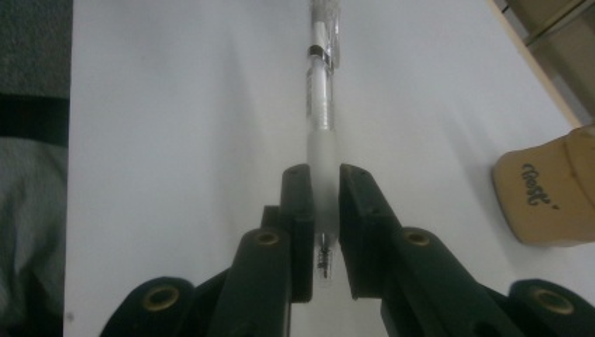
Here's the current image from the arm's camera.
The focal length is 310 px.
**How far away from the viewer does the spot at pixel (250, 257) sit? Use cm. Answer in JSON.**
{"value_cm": 6.2}

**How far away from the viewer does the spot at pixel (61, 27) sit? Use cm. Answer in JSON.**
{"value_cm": 88.2}

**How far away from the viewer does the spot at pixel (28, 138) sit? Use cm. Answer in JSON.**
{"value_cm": 29.4}

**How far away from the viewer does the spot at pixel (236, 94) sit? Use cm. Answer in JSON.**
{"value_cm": 19.8}

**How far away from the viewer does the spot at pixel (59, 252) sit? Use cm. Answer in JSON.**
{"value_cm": 24.4}

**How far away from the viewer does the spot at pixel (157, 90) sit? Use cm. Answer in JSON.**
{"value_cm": 17.8}

